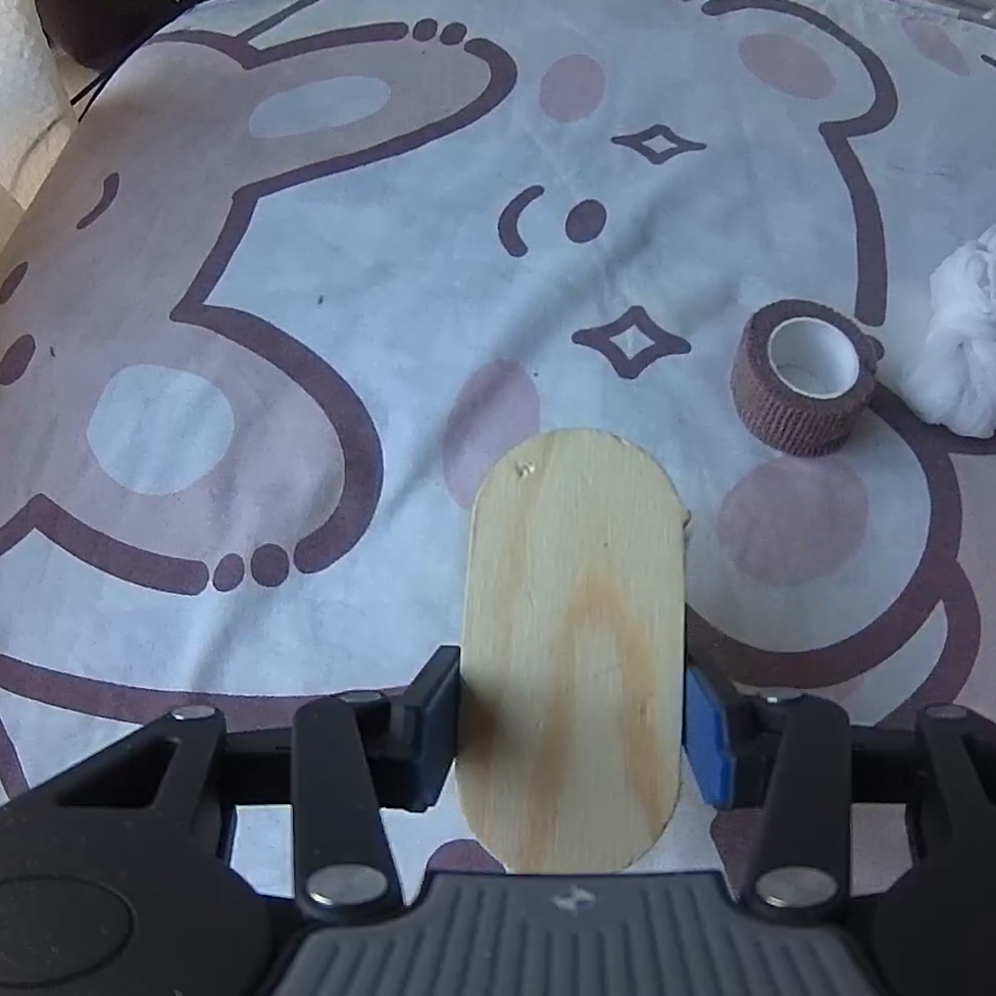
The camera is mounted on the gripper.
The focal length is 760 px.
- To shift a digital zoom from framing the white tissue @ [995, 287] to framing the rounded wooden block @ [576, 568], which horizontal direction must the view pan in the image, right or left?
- left
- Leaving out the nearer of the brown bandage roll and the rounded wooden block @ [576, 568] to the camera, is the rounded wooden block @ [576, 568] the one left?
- no
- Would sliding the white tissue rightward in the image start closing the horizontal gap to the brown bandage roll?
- no
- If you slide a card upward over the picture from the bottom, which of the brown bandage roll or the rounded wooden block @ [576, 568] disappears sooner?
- the rounded wooden block
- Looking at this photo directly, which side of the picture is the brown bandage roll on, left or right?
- right
